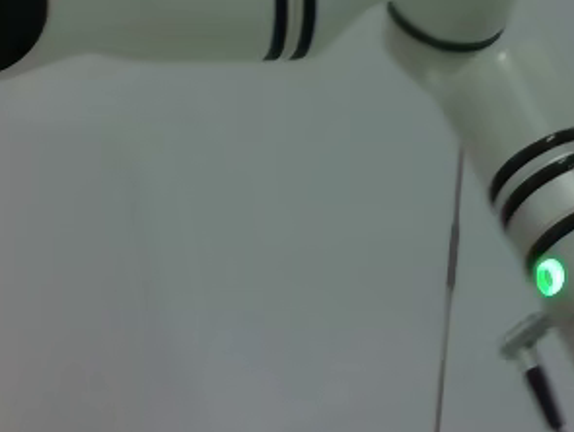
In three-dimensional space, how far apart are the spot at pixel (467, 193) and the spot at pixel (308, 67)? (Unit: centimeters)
13.5 cm
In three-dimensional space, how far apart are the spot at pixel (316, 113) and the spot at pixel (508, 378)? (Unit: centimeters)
22.2 cm
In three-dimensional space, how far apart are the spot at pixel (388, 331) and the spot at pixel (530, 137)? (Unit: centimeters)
28.9 cm
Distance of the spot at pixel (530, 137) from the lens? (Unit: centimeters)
52.6 cm
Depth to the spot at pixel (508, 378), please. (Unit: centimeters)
79.5 cm
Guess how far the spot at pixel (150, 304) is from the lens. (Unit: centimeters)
78.4 cm
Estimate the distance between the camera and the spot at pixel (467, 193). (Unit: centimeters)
77.8 cm
